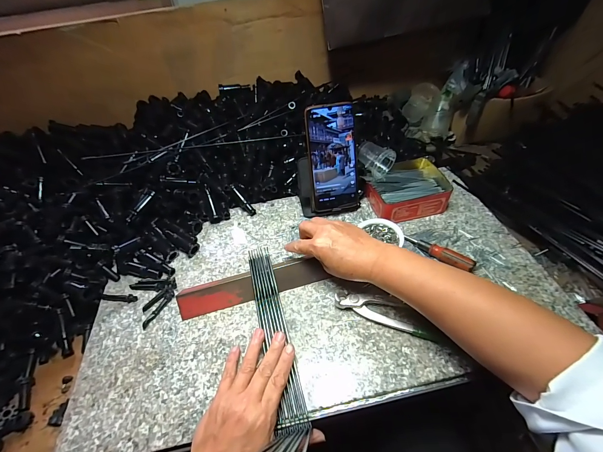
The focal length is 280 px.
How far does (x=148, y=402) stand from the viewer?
32.9 centimetres

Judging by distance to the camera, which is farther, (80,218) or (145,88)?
(145,88)

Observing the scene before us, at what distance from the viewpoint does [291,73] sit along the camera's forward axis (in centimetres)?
61.8

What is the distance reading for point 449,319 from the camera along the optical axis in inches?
11.18

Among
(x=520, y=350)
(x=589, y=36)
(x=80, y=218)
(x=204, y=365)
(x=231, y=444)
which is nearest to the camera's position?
(x=520, y=350)

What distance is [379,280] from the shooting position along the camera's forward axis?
12.95 inches

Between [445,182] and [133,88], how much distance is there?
2.075ft

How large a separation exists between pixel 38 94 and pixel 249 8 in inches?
18.00

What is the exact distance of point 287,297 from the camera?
403 millimetres

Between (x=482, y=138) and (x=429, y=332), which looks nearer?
(x=429, y=332)

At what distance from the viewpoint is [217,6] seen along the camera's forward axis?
519 mm

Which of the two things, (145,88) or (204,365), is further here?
(145,88)

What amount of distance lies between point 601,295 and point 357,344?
348mm

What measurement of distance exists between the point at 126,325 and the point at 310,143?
1.244ft

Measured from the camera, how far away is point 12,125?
0.59 meters

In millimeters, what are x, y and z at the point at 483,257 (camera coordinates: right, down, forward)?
(272, 46, 420)

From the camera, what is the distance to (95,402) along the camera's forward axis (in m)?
0.33

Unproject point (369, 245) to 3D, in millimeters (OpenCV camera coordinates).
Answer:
(83, 24, 346)

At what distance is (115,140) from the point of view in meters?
0.57

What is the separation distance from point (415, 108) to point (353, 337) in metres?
0.53

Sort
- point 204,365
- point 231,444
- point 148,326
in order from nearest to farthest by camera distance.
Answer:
point 231,444 < point 204,365 < point 148,326

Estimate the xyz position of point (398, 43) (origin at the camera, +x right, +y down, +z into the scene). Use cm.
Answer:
(21.3, -40.2, 61.9)

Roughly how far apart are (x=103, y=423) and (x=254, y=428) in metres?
0.19
